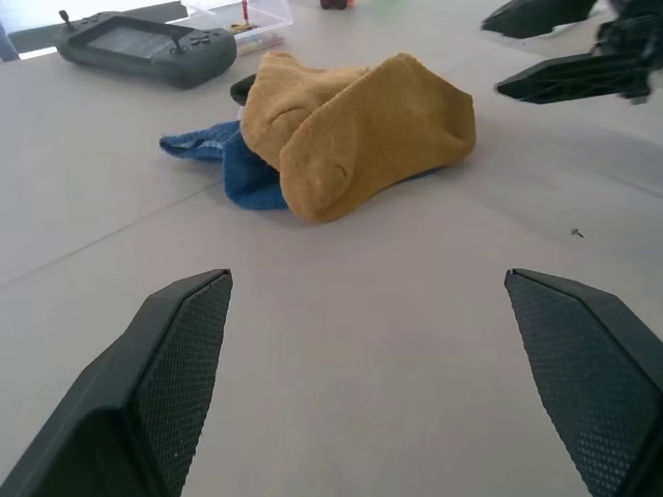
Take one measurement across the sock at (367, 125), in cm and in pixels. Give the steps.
Real size ≈ 7.3 cm
Edges: (349, 86), (395, 183)
Apparent size = √((395 - 349)² + (183 - 86)²) = 107 px
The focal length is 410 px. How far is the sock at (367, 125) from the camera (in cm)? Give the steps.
Distance = focal length · real size / apparent size = 410 · 7.3 / 107 = 28.0 cm
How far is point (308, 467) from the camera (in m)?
0.160
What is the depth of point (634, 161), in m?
0.312
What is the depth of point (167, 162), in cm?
33.1
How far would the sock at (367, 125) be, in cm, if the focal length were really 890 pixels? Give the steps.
Distance = focal length · real size / apparent size = 890 · 7.3 / 107 = 60.7 cm
